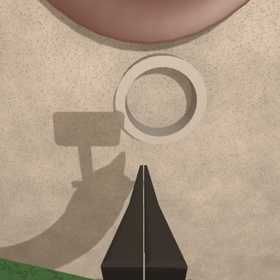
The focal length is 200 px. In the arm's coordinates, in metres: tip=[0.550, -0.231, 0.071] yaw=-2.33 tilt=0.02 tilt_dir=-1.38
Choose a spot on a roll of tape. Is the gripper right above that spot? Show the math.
Roll of tape: pixel (176, 128)
Spot straight below the gripper: (142, 121)
Error right in the picture ≈ 0.040 m
Error up in the picture ≈ -0.002 m
Picture right, in the arm's axes = (cos(yaw), sin(yaw)) = (cos(-2.33), sin(-2.33)) = (-0.688, -0.725)
Picture up, in the arm's axes = (-sin(yaw), cos(yaw)) = (0.725, -0.688)
Move = error right × picture right + error up × picture up = 0.040 × (-0.688, -0.725) + (-0.002) × (0.725, -0.688) = (-0.029, -0.028) m
New position = tip + move = (0.550, -0.231) + (-0.029, -0.028) = (0.521, -0.259) m
Length of the move = √((-0.029)² + (-0.028)²) = 0.040 m
Lined up (within 0.02 m)? 0.040 ≥ 0.02, so no
